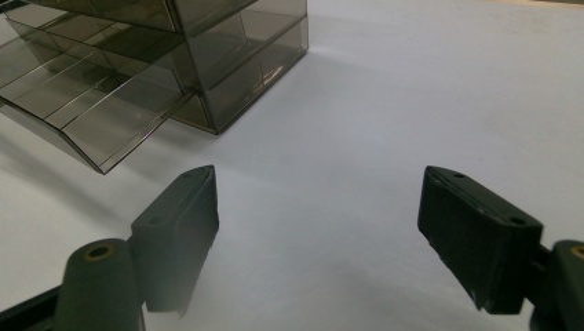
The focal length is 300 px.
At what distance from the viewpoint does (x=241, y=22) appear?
19.2cm

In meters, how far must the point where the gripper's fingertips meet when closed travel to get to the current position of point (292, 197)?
0.059

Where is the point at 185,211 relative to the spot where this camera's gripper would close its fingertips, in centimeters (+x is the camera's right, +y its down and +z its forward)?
(-3.4, 0.5, -4.0)

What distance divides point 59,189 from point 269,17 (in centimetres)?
18.2

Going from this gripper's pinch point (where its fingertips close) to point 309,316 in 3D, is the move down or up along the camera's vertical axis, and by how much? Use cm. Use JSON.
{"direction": "down", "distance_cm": 5.8}

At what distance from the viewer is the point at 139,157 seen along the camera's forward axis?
203 millimetres

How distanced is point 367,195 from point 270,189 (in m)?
0.055

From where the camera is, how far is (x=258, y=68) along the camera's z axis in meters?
0.222

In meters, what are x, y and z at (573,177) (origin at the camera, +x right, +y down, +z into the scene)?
(0.153, 0.007, 0.161)

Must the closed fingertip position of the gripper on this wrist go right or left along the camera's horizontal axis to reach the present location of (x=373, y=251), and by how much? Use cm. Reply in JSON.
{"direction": "right", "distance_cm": 3.1}

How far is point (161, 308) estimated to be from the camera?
0.227ft

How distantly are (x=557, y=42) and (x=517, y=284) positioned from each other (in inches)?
11.12

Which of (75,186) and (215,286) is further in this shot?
(75,186)

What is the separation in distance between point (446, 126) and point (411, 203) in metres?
0.070

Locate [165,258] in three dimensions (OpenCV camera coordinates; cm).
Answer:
(-2.8, 2.1, 6.6)

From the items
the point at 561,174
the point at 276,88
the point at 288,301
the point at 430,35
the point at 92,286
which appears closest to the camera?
the point at 92,286

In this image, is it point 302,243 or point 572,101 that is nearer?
point 302,243

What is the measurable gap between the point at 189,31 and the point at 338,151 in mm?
109

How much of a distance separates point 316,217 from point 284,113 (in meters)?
0.091

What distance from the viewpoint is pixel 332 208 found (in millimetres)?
162

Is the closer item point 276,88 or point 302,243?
point 302,243

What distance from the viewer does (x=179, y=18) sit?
152mm

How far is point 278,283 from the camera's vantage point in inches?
5.43

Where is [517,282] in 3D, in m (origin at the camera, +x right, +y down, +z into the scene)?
(0.052, 0.027, 0.069)

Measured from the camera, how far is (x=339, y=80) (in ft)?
0.799

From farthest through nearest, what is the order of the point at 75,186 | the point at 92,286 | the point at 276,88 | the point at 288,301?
the point at 276,88, the point at 75,186, the point at 288,301, the point at 92,286

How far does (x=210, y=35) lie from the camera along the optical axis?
0.563ft
